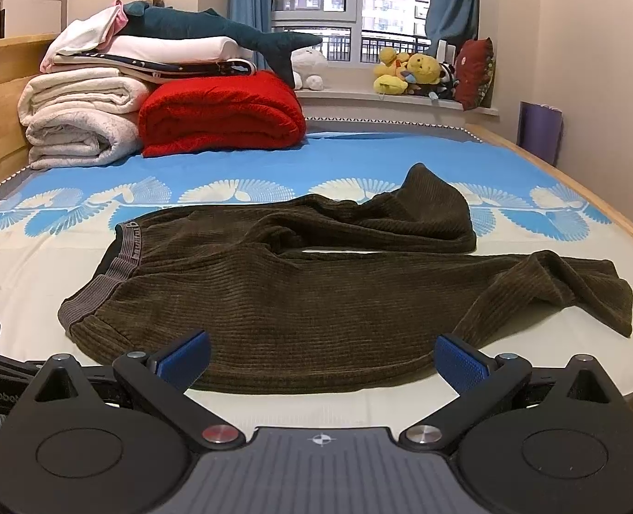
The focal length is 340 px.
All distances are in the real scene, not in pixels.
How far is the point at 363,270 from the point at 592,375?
450mm

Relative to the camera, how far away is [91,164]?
1031 millimetres

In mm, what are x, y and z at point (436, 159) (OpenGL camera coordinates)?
(394, 321, -1067)

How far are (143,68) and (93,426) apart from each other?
132.3 centimetres

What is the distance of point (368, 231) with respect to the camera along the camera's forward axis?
0.57 meters

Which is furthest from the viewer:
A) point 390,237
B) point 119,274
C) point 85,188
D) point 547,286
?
point 85,188

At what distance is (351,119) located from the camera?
1.55 meters

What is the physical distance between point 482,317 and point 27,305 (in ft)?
2.23

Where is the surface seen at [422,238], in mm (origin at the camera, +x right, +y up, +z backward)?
(182, 31, -574)

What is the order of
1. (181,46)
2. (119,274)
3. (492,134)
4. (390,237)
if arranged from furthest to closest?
(492,134) > (181,46) > (390,237) > (119,274)

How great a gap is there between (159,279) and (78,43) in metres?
1.18

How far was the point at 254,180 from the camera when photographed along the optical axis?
873 millimetres

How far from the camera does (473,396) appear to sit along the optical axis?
2.73 inches

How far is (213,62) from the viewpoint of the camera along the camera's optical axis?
1.04 m

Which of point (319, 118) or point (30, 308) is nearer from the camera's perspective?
point (30, 308)

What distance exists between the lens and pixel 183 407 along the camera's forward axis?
6.6cm

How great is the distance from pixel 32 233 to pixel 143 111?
572mm

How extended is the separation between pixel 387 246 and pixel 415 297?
130mm

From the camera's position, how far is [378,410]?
0.32 meters

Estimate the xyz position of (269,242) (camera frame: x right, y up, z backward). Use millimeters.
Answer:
(-73, 23, -537)

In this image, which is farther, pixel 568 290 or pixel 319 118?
pixel 319 118

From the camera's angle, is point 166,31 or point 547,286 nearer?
point 547,286

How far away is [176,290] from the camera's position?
0.47 metres
